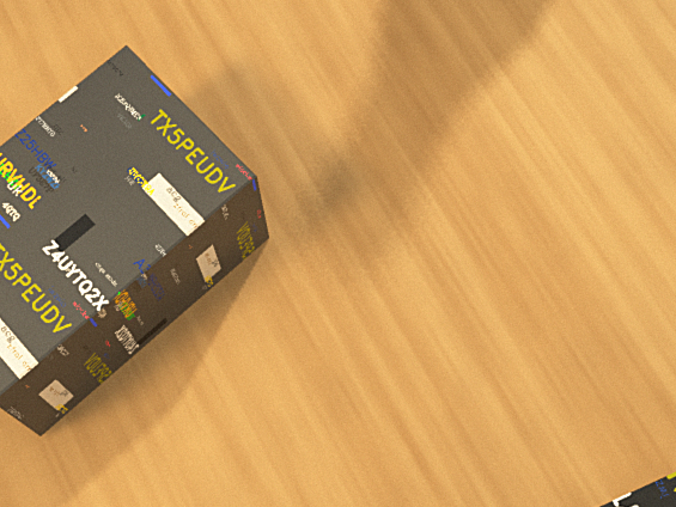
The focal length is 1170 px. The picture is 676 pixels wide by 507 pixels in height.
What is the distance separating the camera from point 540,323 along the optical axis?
0.47 m

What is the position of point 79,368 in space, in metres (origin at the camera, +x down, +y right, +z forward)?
(0.043, -0.097, 0.437)

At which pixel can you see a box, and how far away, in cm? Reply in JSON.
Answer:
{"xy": [77, 240], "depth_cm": 41.7}

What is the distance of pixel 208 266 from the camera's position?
1.502 ft

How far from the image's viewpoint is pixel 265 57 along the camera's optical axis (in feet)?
1.69

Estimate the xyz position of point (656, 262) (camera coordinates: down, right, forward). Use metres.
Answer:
(0.004, 0.130, 0.482)

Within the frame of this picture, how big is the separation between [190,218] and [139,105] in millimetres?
50

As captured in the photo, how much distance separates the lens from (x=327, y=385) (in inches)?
18.39

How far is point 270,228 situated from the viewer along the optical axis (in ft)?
1.60

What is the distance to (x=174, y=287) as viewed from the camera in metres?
0.45

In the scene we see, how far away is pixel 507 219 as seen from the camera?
0.49m

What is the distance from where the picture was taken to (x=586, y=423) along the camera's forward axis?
1.512ft
